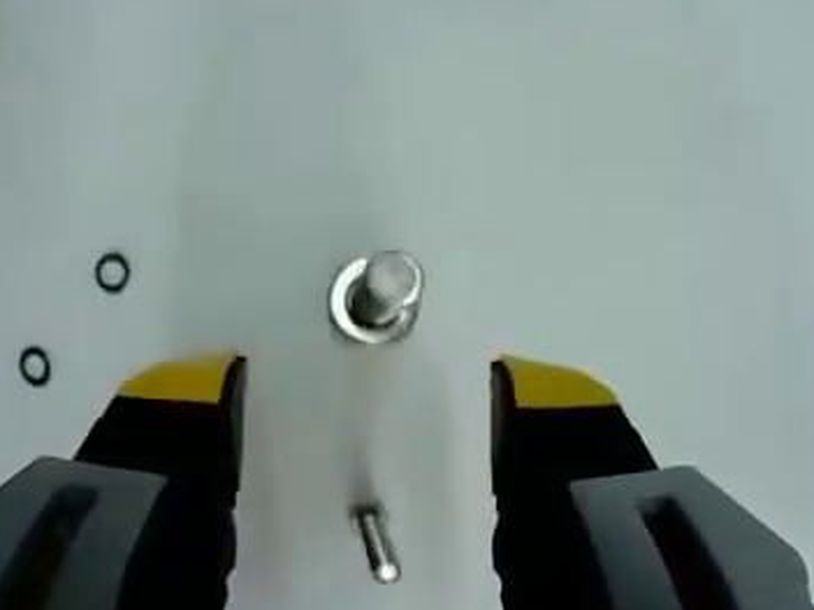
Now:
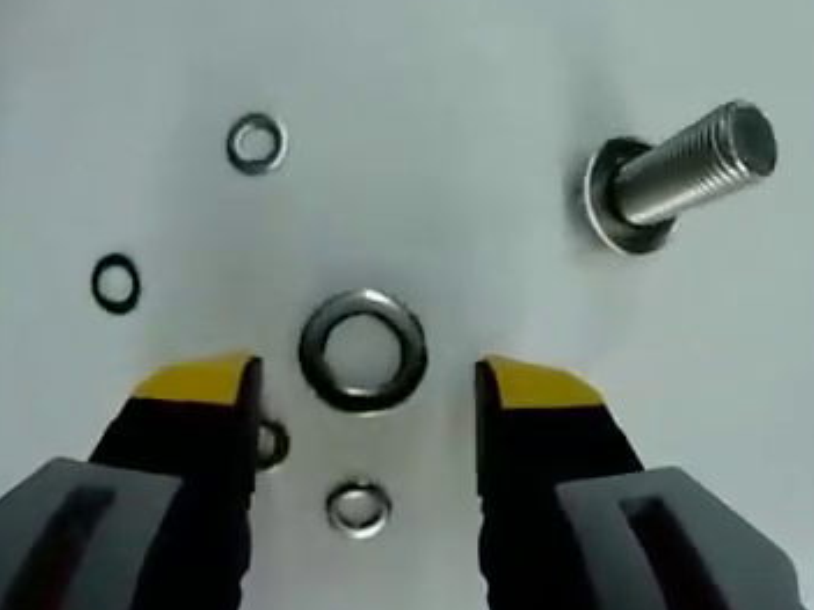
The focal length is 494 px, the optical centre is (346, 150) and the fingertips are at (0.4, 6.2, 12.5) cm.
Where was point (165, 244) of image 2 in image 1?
[67, 337]
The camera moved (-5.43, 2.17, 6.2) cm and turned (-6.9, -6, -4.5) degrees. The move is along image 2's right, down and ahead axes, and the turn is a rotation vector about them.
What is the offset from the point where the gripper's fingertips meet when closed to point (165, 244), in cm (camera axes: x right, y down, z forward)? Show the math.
Match in image 1: (67, 337)
Lens distortion: too large to triangulate
Estimated depth ≈ 13.9 cm
Right of the camera ≈ -5.4 cm
Down from the camera ≈ 2.8 cm
From the fingertips = (right, down, depth) − fingertips = (-5.4, 2.8, 13.9) − (0.4, 6.2, 12.5) = (-5.8, -3.4, 1.4) cm
Is that point where the fingertips would close? no
